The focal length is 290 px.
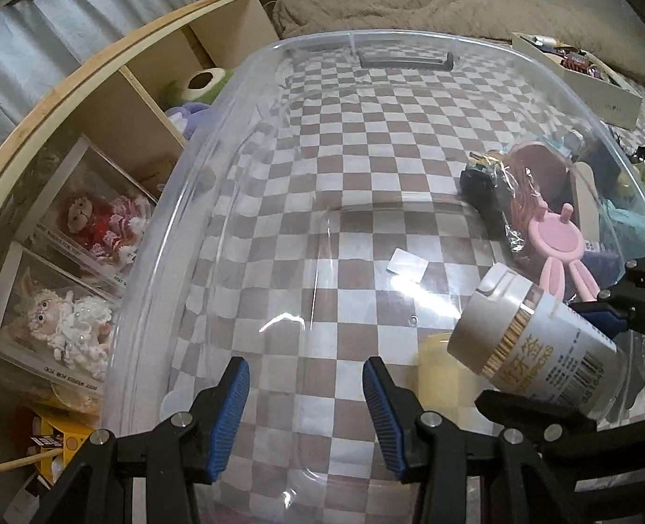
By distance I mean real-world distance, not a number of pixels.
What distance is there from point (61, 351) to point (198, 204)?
0.973 ft

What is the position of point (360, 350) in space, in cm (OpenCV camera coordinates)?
(3.7, 8.4, 26.6)

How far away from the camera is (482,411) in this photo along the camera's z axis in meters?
0.10

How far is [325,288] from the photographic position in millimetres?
309

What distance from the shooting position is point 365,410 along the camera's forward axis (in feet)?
0.77

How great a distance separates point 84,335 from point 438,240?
43.0 centimetres

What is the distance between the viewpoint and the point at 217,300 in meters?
0.33

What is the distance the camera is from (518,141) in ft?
1.28

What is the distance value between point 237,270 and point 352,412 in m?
0.21

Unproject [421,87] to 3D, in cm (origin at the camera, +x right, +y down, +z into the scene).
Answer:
(21.9, -38.3, 51.8)

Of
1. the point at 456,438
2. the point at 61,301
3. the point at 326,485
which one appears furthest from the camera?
the point at 61,301

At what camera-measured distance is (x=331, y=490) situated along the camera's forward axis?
0.20 metres

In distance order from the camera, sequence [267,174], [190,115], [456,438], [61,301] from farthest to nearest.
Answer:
[190,115]
[267,174]
[61,301]
[456,438]

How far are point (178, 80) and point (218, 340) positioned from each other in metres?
0.69

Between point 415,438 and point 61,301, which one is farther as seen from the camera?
point 61,301

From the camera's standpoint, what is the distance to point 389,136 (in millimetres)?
441

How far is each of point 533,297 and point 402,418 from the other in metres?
0.07

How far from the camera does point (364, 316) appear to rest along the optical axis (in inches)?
11.17

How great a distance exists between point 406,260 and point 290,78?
0.61 metres

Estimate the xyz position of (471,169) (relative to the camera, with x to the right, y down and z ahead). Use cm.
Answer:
(18.9, -12.1, 31.9)

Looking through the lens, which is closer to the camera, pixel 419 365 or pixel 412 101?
pixel 419 365

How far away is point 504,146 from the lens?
1.286 ft
